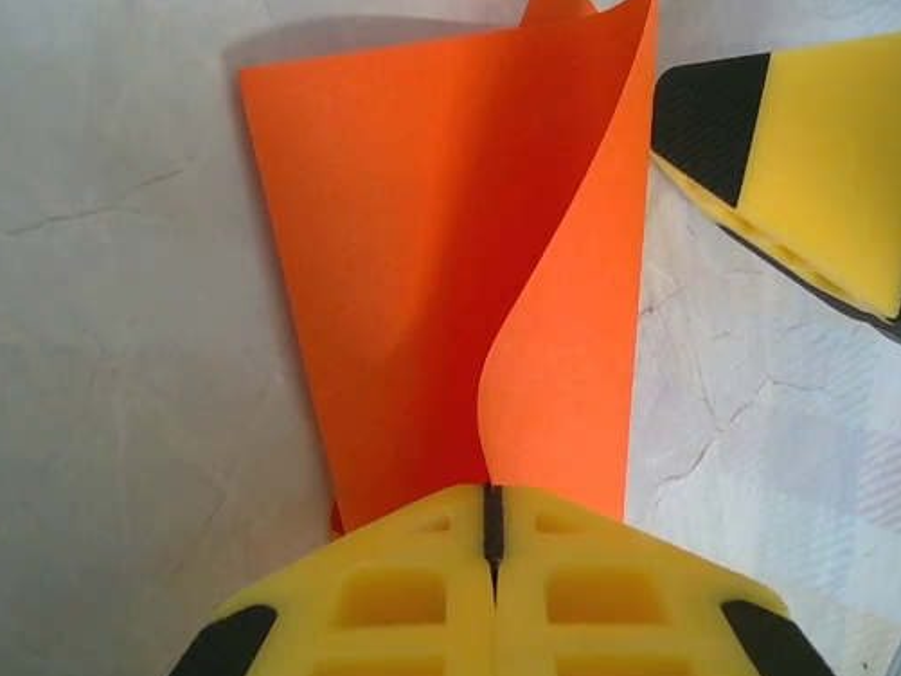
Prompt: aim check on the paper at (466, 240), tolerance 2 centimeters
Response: no

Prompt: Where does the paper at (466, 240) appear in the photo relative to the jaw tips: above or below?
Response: above

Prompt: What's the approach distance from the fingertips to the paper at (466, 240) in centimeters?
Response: approximately 2 centimeters

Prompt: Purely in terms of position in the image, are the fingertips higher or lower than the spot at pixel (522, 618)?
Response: higher

